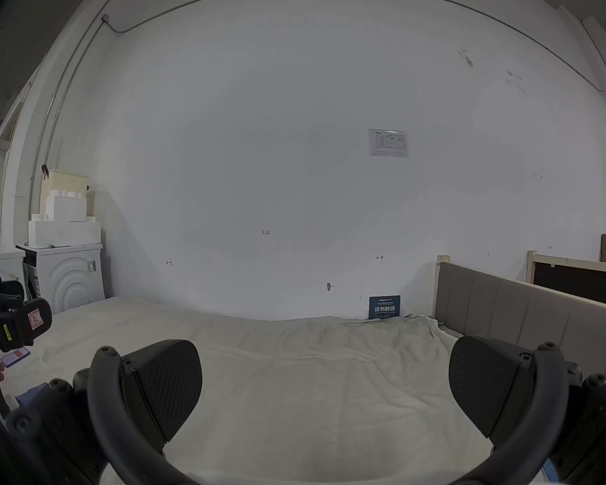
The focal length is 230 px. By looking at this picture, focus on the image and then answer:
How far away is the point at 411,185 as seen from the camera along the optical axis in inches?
44.08

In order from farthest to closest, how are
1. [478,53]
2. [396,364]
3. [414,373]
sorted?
[478,53]
[396,364]
[414,373]

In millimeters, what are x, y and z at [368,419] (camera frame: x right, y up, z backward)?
(146, -442, -440)

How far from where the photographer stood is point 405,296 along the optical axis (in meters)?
1.152

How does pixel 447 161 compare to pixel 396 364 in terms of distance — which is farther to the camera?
pixel 447 161

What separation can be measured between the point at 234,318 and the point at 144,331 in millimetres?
480

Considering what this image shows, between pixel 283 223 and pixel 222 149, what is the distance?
572 mm

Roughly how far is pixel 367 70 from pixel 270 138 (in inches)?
29.48

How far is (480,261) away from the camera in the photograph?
3.596ft

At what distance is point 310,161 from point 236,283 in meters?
0.779

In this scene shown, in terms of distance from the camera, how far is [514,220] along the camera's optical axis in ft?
3.452

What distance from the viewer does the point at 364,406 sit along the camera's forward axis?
0.487 metres

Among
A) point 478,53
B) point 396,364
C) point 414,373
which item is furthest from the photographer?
point 478,53

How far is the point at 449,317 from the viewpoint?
2.817 ft

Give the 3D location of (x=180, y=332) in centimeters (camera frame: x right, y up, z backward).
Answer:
(-56.5, -41.2, -90.5)

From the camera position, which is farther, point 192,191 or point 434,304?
point 192,191

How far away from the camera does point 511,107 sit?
0.989 m

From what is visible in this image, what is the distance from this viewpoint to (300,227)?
3.888 ft

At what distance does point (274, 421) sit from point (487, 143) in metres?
1.766

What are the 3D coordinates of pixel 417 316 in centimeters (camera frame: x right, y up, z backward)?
(58.9, -39.9, -105.8)

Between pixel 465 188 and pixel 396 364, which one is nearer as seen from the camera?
pixel 396 364

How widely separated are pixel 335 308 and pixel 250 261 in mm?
519

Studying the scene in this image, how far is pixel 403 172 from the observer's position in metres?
1.120
